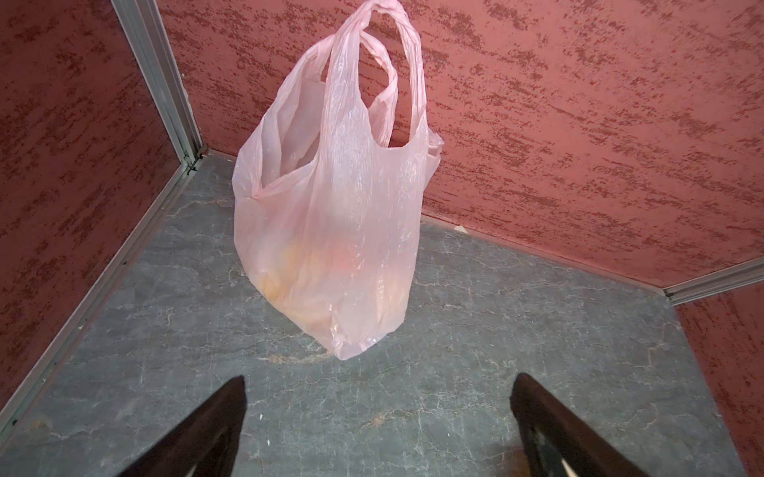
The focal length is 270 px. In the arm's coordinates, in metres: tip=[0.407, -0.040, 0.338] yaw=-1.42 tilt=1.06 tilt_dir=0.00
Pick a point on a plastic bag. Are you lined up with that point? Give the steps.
Plastic bag: pixel (330, 207)
Going straight down, the gripper lands at: (312, 416)
Gap right in the picture ≈ -0.017 m, after correcting for the viewing angle (in raw pixels, the point is right of the landing spot)
Gap up in the picture ≈ 0.154 m
Picture right, in the arm's axes = (cos(yaw), sin(yaw)) = (cos(-1.42), sin(-1.42)) = (0.150, -0.989)
Picture up, in the arm's axes = (-sin(yaw), cos(yaw)) = (0.989, 0.150)
Move = gap right · picture right + gap up · picture up = -0.017 · (0.150, -0.989) + 0.154 · (0.989, 0.150) = (0.150, 0.040) m
Goal = tip + move = (0.407, -0.040) + (0.150, 0.040) = (0.557, 0.000) m
Length of the move = √(0.150² + 0.040²) = 0.155 m
Lined up (within 0.02 m)? 0.155 ≥ 0.02, so no
